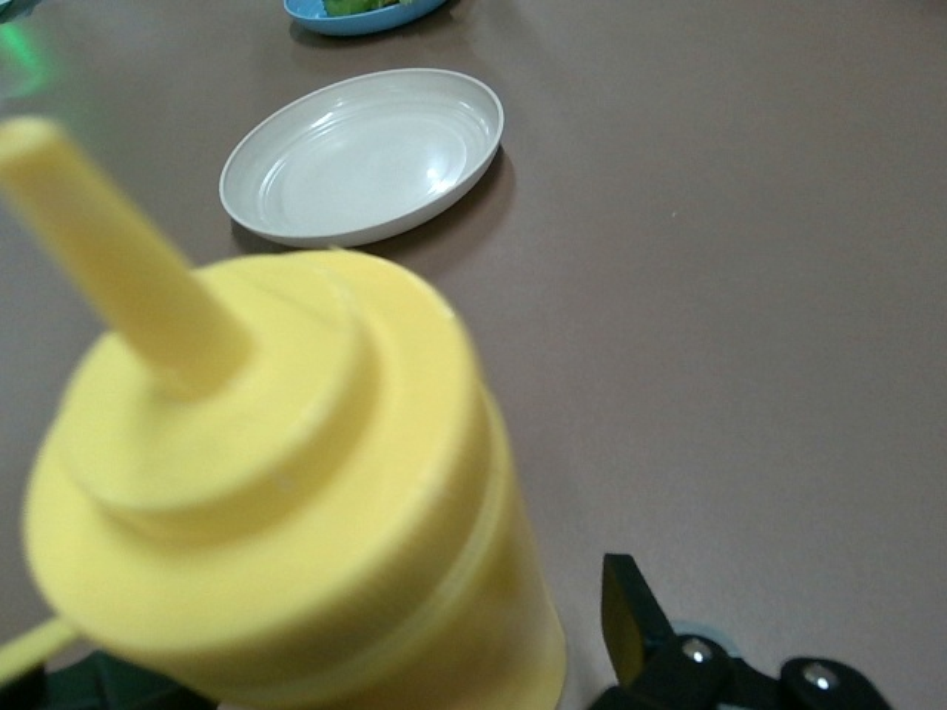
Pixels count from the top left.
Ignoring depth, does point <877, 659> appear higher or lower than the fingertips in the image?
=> In the image, point <877, 659> appears lower than the fingertips.
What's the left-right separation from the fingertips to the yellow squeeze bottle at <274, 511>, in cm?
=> Maybe 1.3cm left.
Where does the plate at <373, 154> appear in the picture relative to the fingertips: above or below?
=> The plate at <373, 154> appears above the fingertips in the picture.
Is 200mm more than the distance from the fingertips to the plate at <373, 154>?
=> no
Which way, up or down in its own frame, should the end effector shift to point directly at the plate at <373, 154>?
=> The gripper should go up.
